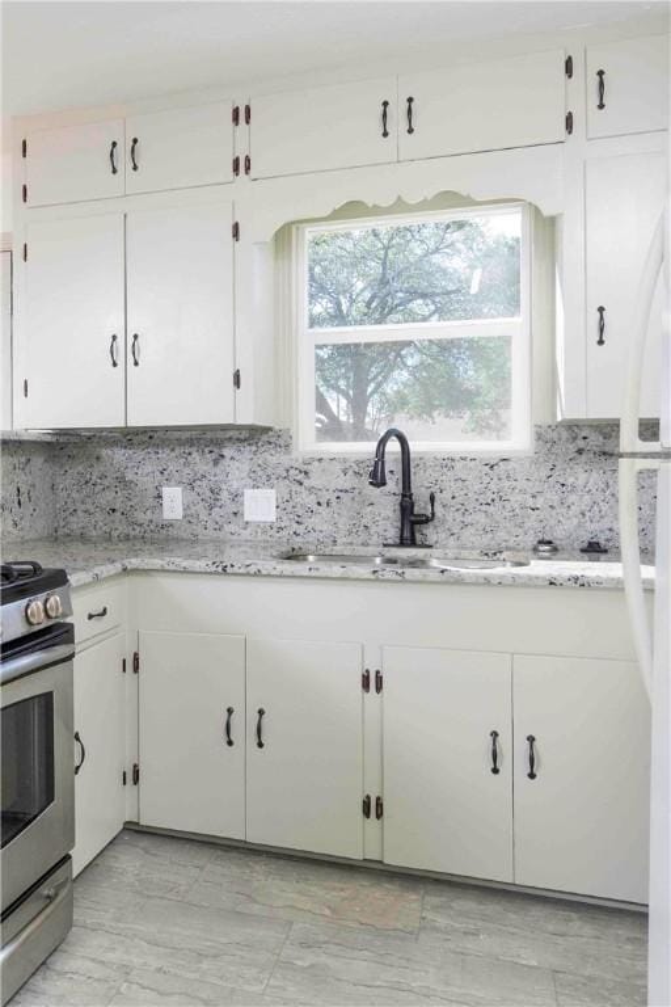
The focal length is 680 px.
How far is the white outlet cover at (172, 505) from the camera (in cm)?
271.1
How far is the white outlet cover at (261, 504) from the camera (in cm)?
261.3
